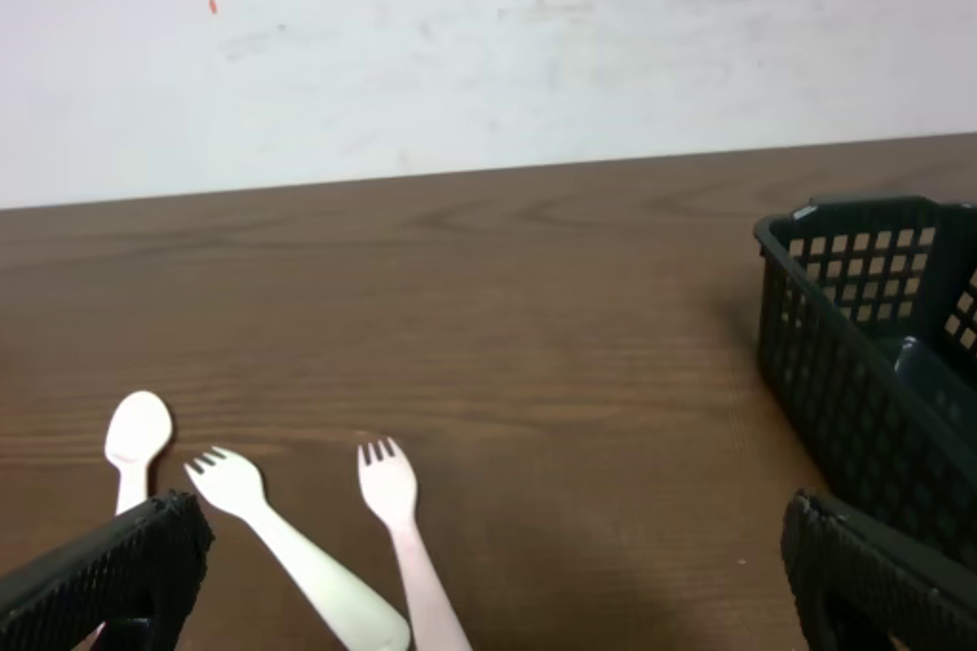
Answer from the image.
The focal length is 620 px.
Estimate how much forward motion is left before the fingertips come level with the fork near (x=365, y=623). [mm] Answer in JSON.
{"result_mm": 93}
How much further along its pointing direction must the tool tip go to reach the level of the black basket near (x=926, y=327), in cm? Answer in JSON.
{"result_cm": 23.7}
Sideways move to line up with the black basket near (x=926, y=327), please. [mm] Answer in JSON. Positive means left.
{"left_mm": -248}
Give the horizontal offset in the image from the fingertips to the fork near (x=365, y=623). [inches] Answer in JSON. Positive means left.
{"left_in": 1.9}
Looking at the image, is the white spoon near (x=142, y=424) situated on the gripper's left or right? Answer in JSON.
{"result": "left"}
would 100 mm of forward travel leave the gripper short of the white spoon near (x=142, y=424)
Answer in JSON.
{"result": true}
